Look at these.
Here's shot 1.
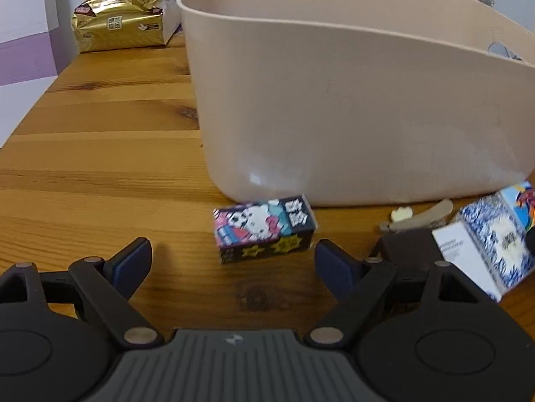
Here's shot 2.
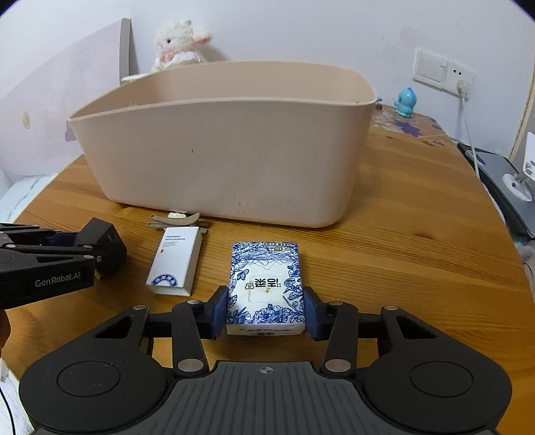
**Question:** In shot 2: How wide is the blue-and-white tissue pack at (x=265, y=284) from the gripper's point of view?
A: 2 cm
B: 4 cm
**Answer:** B

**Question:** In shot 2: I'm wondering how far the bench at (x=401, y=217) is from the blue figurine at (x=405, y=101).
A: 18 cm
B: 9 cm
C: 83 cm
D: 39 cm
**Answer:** D

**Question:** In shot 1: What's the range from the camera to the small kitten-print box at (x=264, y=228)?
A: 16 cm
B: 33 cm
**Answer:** A

